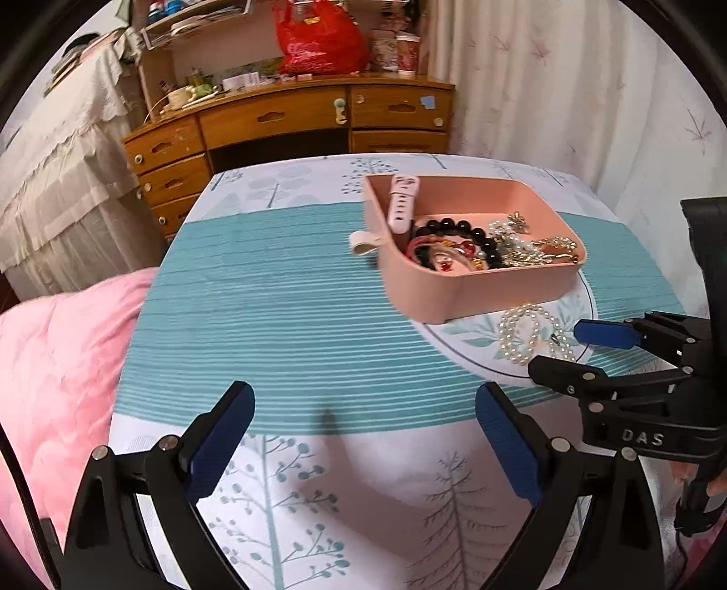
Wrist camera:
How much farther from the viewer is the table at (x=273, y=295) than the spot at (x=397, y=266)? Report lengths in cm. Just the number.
4.1

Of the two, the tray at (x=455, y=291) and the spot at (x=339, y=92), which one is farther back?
spot at (x=339, y=92)

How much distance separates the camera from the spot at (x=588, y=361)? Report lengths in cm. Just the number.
16.7

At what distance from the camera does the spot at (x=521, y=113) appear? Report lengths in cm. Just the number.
46.0

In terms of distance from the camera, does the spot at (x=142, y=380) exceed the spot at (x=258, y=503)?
Yep.

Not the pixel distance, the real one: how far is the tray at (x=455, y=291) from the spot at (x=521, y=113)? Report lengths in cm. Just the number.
62.6

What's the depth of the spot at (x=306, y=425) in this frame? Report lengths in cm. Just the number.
15.1

